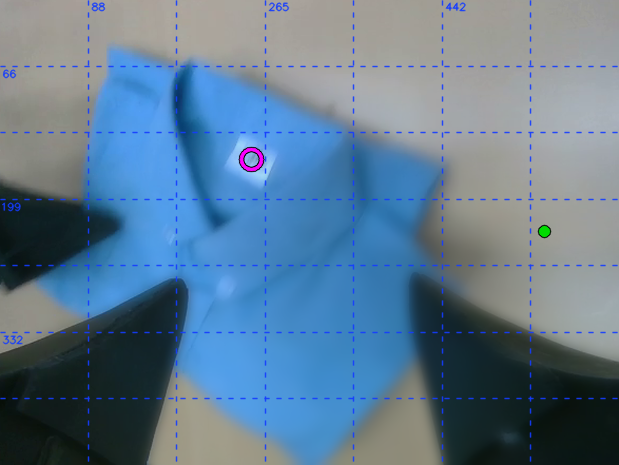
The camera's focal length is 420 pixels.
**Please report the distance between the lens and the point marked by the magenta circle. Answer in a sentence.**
It's 26.1cm away.

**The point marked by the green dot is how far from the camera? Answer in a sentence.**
I'd estimate 22.9cm.

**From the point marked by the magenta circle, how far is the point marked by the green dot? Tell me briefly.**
Approximately 17.6cm.

